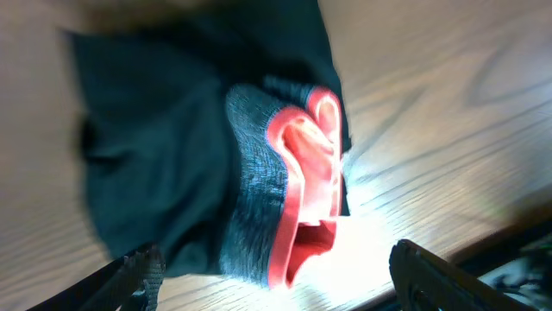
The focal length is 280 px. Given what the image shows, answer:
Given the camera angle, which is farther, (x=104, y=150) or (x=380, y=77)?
(x=380, y=77)

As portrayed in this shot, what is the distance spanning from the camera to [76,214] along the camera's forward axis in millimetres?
243

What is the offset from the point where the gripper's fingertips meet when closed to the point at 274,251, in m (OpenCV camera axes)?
(-0.001, 0.025, 0.076)

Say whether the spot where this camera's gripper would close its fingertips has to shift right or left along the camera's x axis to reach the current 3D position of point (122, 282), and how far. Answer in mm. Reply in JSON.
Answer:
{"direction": "left", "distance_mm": 39}

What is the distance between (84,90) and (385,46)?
226 mm

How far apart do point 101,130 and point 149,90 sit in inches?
1.50

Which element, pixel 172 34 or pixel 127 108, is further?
pixel 172 34

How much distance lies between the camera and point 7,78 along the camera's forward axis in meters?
0.205

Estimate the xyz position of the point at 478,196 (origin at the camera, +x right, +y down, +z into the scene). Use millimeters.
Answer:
(214, 43, 297)

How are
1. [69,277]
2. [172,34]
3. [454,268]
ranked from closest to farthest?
[454,268] < [172,34] < [69,277]

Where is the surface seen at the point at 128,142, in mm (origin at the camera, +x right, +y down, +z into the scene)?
(-91, -8, 170)

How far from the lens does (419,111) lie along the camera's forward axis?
259 mm

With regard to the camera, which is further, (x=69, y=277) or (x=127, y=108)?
(x=69, y=277)

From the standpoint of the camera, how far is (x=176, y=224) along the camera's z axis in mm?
194

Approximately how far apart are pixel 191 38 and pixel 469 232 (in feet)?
1.127

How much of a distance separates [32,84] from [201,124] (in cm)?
14.4

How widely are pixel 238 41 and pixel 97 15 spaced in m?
0.103

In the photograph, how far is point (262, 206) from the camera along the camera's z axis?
181 mm

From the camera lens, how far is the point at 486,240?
1.035 feet

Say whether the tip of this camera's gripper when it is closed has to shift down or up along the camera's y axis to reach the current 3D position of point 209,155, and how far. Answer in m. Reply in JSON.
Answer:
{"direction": "up", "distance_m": 0.034}

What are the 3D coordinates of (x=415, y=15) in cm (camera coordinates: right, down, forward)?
(11.5, -11.7, 23.3)

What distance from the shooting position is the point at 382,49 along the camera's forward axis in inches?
9.35

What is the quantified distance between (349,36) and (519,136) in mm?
208

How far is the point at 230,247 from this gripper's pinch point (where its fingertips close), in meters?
0.100

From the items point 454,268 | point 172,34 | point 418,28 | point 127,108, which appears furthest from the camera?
point 418,28

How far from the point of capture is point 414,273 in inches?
3.18

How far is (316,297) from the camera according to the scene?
0.306 metres
